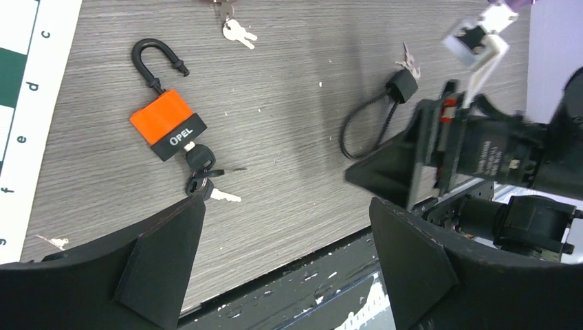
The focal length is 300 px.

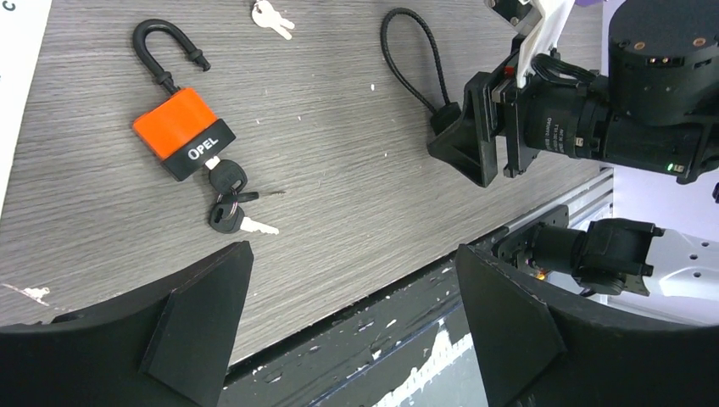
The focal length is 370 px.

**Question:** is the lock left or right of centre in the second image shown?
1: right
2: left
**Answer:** 2

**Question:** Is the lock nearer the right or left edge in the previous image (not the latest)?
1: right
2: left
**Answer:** 2

